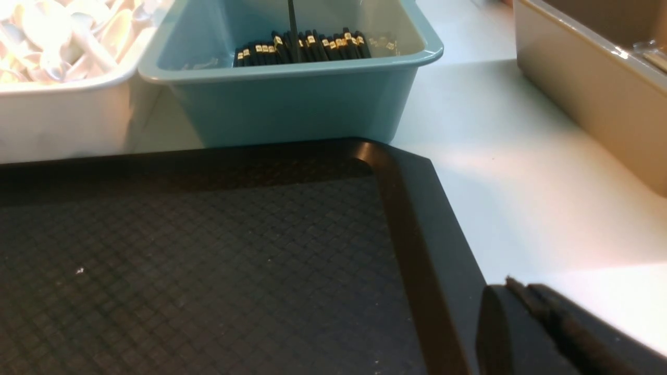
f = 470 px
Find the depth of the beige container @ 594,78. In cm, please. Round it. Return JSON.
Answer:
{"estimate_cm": 39}
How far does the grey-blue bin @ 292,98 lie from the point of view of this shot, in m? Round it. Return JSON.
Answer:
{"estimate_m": 0.36}
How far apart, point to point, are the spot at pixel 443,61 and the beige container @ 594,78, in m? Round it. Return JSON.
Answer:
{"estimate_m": 0.21}
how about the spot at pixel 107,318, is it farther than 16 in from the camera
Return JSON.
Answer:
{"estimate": false}
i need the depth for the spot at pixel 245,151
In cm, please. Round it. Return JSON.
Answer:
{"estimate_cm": 39}
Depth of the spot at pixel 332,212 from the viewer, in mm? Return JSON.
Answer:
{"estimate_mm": 338}
